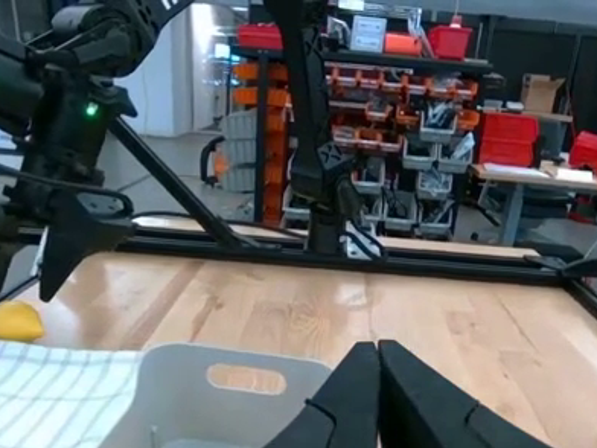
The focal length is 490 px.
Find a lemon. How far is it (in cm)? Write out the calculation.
Position in the image: (14, 325)
Endpoints: (12, 341), (17, 303)
Span in pixels = √((17 - 12)² + (341 - 303)²) = 38 px
Physical span ≈ 3.7 cm
Distance = focal length × physical span / span in pixels = 490 × 3.7 / 38 = 47.7 cm
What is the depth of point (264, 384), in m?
0.433
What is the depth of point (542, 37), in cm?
399.2
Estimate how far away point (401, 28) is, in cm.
278.1
